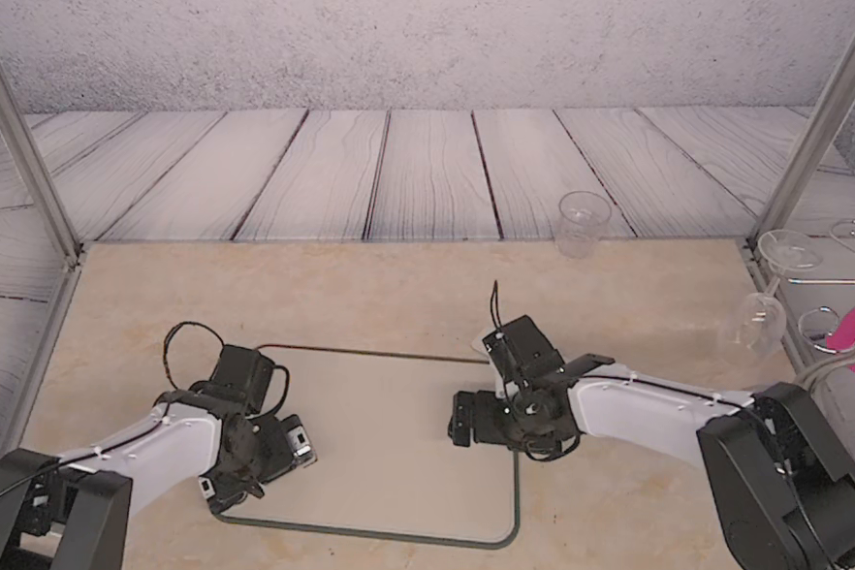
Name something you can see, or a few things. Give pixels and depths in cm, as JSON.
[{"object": "clear plastic measuring cup", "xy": [584, 213], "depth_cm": 122.1}]
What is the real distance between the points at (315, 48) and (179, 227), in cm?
41.3
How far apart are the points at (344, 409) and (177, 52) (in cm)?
54.8
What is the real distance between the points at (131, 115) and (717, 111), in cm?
87.0
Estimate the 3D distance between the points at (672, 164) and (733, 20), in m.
0.24
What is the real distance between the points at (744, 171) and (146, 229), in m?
0.99
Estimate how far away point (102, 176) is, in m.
1.17
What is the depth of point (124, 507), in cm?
49.3
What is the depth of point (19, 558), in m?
0.49
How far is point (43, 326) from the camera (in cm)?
119.1
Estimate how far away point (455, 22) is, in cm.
98.2
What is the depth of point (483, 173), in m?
1.17
